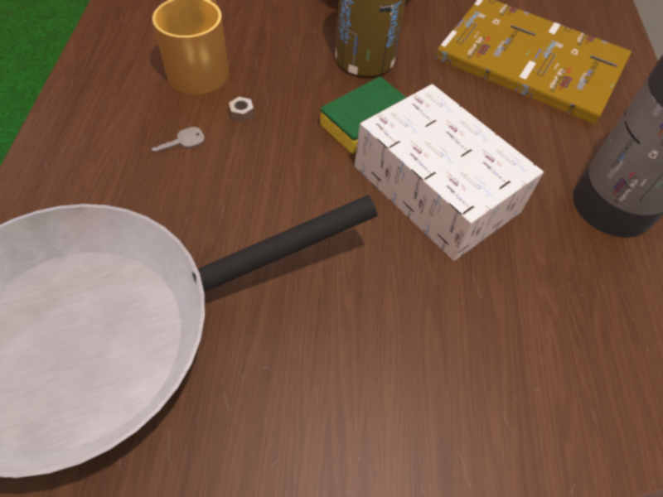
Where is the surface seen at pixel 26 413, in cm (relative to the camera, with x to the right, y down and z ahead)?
(-24.8, 13.4, 44.0)

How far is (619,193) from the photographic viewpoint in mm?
530

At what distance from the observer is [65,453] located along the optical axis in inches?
16.28

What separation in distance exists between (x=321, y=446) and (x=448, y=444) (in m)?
0.10

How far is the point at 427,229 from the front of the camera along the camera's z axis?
55.5 cm

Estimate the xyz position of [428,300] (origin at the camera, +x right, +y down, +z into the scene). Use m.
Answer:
(0.094, 0.050, 0.520)

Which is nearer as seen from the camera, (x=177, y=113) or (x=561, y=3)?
(x=177, y=113)

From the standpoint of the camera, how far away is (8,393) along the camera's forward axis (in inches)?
17.63

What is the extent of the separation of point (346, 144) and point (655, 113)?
30.1 centimetres

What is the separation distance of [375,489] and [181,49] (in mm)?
494

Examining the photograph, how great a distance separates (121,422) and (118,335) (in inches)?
3.07

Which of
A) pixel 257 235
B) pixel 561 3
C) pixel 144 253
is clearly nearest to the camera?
pixel 144 253

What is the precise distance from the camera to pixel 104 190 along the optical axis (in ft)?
1.88

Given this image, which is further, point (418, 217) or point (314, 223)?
point (418, 217)

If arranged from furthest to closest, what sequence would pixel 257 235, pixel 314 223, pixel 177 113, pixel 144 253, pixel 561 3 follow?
pixel 561 3 > pixel 177 113 > pixel 257 235 > pixel 144 253 > pixel 314 223

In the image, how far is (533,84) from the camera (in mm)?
680

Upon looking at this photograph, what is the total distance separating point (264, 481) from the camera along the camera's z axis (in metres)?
0.42

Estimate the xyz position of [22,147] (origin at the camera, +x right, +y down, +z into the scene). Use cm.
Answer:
(-34.2, -11.2, 60.0)

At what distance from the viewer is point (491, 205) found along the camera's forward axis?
19.76 inches

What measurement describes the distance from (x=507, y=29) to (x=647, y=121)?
33.0 cm

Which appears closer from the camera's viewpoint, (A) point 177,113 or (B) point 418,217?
(B) point 418,217

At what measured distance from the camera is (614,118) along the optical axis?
2.207ft

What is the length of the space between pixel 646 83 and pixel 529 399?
0.30 meters
